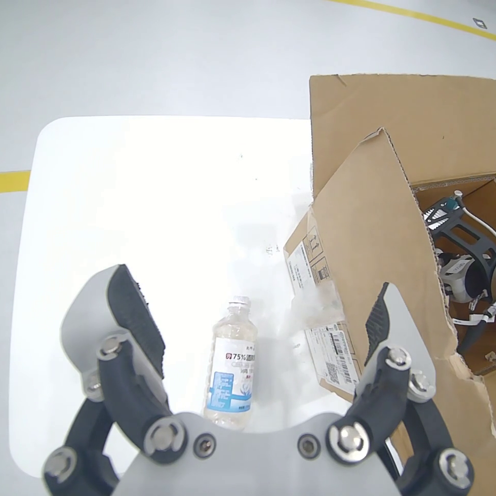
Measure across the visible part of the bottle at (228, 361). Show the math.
Physical size ≈ 6.1 cm
Endpoints: (210, 360), (255, 363)
Size in pixels = √((255 − 210)² + (363 − 360)²) = 45 px
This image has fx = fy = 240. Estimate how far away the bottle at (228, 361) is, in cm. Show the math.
Depth = focal length × physical size / size in pixels = 240 × 6.1 / 45 = 32.5 cm
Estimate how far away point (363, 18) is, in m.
0.646
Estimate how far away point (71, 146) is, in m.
0.421
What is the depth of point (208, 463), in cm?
5.6
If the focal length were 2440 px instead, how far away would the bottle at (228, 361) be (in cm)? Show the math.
Depth = focal length × physical size / size in pixels = 2440 × 6.1 / 45 = 330.8 cm
